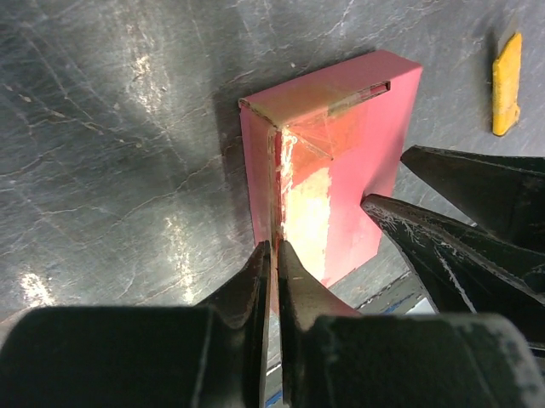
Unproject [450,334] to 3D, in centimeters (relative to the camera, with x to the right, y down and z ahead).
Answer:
(1.7, 1.3, 3.2)

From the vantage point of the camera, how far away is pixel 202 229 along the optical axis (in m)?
0.151

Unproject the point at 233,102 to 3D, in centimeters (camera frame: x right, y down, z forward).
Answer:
(-1.7, -3.9, 12.5)

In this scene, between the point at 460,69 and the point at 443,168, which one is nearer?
the point at 443,168

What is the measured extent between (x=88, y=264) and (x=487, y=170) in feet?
0.578

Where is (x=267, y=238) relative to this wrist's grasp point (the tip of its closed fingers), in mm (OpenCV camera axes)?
(-2, -4, 5)

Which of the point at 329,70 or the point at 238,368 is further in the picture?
the point at 329,70

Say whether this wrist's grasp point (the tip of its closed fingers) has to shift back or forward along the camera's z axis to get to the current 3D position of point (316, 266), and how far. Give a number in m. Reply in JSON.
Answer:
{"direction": "forward", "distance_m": 0.030}

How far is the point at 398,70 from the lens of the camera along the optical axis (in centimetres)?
13.9

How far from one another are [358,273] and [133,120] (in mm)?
238

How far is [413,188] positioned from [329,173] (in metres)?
0.156

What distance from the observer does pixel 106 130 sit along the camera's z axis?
0.103m

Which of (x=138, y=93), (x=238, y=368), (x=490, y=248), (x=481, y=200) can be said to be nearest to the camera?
(x=238, y=368)

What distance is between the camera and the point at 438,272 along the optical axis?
16.3cm

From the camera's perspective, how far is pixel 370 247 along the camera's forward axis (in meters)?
0.214

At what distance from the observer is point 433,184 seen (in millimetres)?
184

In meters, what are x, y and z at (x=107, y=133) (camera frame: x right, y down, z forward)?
(-0.053, -0.022, 0.104)

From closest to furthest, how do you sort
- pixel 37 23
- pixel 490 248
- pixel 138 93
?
pixel 37 23 → pixel 138 93 → pixel 490 248

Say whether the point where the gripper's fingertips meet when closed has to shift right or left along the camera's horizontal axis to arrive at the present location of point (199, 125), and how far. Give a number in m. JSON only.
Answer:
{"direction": "left", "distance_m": 0.026}

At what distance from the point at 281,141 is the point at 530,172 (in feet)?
0.372

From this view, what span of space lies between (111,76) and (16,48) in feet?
0.072

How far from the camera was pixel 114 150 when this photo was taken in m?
0.107

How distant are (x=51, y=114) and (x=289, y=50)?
84 millimetres

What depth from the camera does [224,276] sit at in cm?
17.9

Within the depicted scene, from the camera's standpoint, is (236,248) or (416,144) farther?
(416,144)

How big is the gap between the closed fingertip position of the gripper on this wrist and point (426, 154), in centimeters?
9.4

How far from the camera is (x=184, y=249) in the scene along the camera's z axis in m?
0.150
